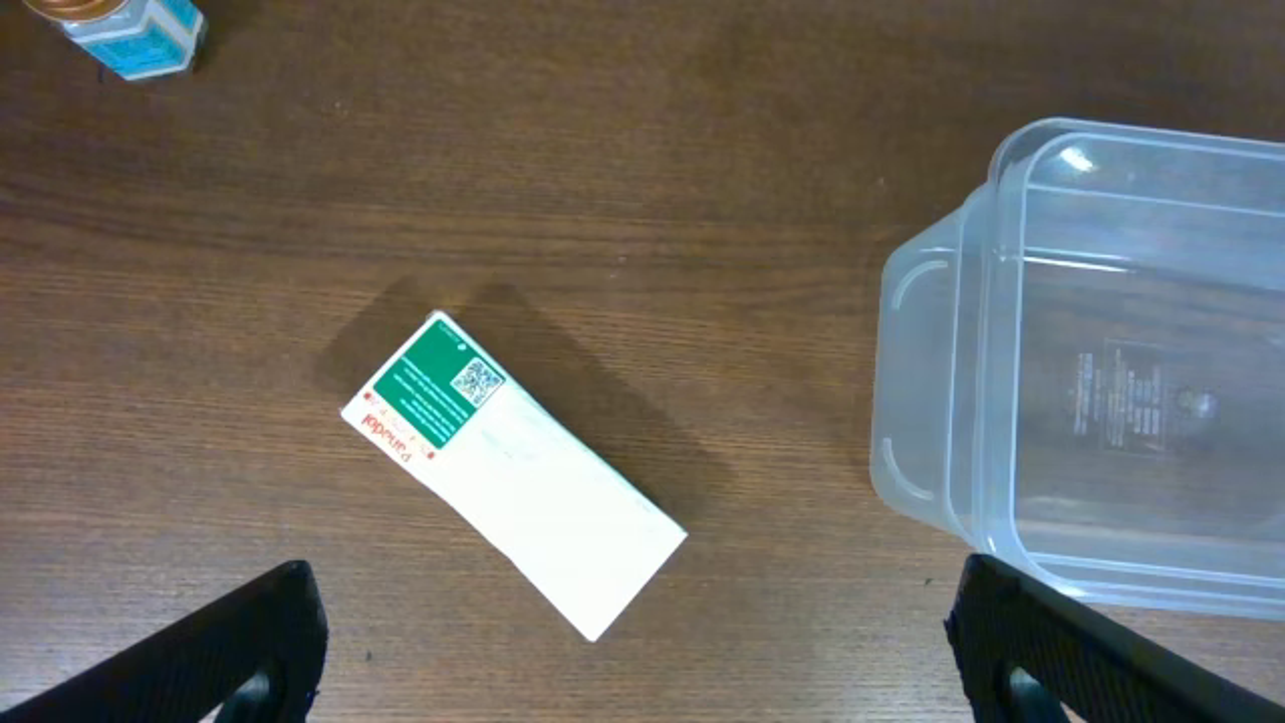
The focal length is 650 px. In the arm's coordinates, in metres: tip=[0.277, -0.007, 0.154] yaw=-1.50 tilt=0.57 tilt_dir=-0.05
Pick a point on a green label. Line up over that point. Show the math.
Green label: pixel (438, 382)
Going straight down, the gripper lands at: (612, 500)
Offset right in the picture ≈ -0.061 m
Offset up in the picture ≈ 0.040 m
Picture right, in the arm's axes = (cos(yaw), sin(yaw)) = (cos(-1.50), sin(-1.50)) = (0.071, -0.997)
Picture up, in the arm's axes = (-sin(yaw), cos(yaw)) = (0.997, 0.071)
Move = offset right × picture right + offset up × picture up = -0.061 × (0.071, -0.997) + 0.040 × (0.997, 0.071) = (0.036, 0.064) m
Target = tip + move = (0.277, -0.007) + (0.036, 0.064) = (0.313, 0.057) m
Length of the move = √(0.036² + 0.064²) = 0.073 m
Lined up to begin with (within 0.02 m)? 0.073 ≥ 0.02, so no
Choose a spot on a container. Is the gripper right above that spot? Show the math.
Container: pixel (1077, 442)
Going straight down, the gripper lands at: (612, 500)
Offset right in the picture ≈ 0.200 m
Offset up in the picture ≈ 0.020 m
Picture right, in the arm's axes = (cos(yaw), sin(yaw)) = (cos(-1.50), sin(-1.50)) = (0.071, -0.997)
Picture up, in the arm's axes = (-sin(yaw), cos(yaw)) = (0.997, 0.071)
Move = offset right × picture right + offset up × picture up = 0.200 × (0.071, -0.997) + 0.020 × (0.997, 0.071) = (0.034, -0.198) m
Target = tip + move = (0.277, -0.007) + (0.034, -0.198) = (0.311, -0.205) m
Length of the move = √(0.034² + (-0.198)²) = 0.201 m
Lined up (within 0.02 m)? 0.201 ≥ 0.02, so no
